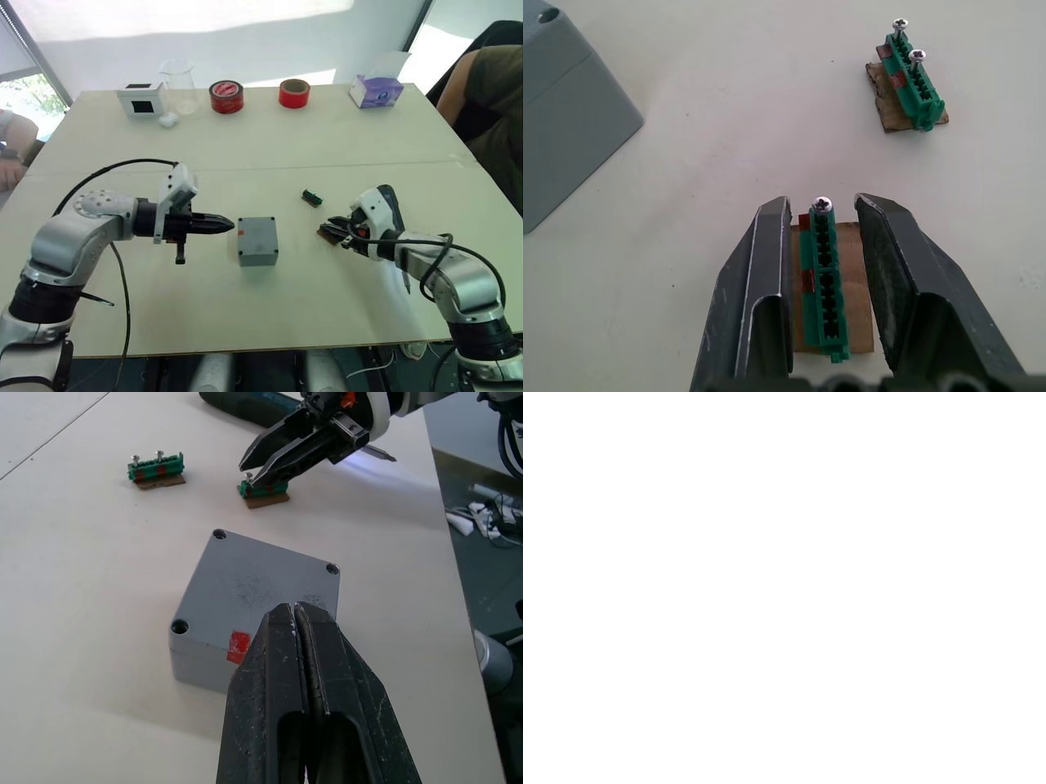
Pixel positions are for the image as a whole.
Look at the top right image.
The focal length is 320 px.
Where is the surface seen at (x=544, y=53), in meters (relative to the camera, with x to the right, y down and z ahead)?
(-0.085, -0.050, 0.113)

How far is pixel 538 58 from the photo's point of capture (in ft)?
0.367

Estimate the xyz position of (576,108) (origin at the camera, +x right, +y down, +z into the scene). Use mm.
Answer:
(-87, -35, 132)

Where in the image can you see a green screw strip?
(822, 278)

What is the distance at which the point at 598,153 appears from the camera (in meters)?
0.151

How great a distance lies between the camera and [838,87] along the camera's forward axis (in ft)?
0.532

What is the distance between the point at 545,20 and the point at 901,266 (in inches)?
5.60

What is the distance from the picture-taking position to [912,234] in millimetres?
71

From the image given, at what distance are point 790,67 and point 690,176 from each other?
0.079 metres

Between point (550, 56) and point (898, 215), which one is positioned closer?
point (898, 215)

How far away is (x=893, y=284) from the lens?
68 millimetres

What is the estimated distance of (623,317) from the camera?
0.120 m

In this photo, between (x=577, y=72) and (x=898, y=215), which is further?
(x=577, y=72)

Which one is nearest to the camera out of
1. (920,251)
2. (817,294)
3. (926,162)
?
(920,251)

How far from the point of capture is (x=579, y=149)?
5.59 inches

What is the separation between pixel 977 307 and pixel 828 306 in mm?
48

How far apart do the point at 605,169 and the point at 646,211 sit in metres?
0.035

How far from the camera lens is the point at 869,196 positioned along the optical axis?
0.094m
